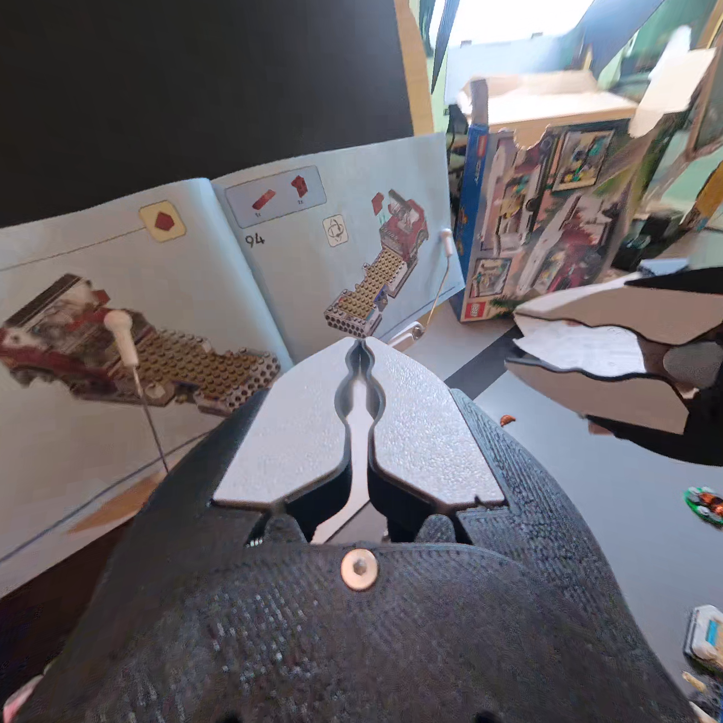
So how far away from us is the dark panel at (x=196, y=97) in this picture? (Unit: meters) 0.142 m
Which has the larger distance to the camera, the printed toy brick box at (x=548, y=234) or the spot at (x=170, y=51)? the printed toy brick box at (x=548, y=234)
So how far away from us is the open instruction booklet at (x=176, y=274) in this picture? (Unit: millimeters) 149 mm
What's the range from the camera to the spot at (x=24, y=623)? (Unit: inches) 10.1 in
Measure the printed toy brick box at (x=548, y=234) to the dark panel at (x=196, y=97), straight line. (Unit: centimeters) 44.1 cm
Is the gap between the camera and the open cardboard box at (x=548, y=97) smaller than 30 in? yes
